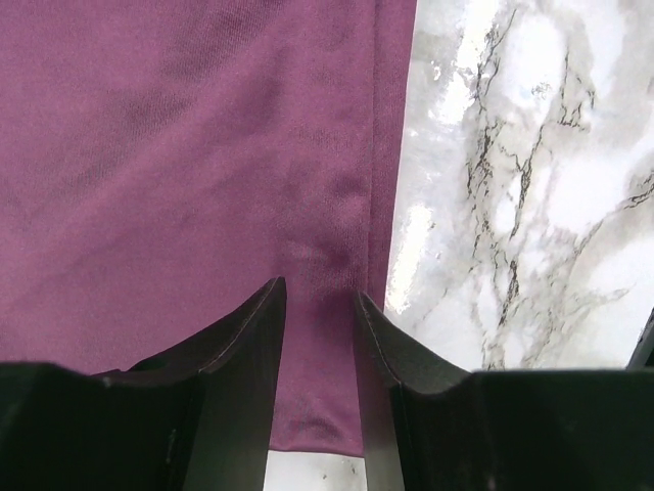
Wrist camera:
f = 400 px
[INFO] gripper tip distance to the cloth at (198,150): 75 millimetres
